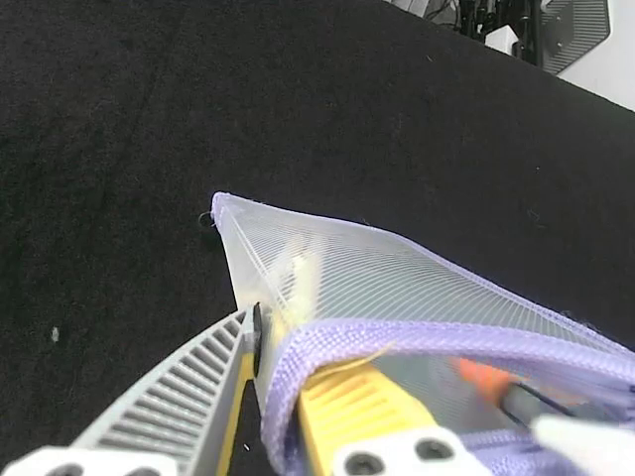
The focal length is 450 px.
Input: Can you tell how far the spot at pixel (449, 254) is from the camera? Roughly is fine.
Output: About 34 cm.
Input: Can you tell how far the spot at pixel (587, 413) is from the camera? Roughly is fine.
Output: About 13 cm.
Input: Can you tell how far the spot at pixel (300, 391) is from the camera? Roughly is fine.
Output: About 10 cm.
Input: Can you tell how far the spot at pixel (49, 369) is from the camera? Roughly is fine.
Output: About 25 cm.
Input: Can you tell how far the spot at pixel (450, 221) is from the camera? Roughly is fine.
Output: About 35 cm.
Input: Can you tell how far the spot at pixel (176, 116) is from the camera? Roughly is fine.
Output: About 31 cm.
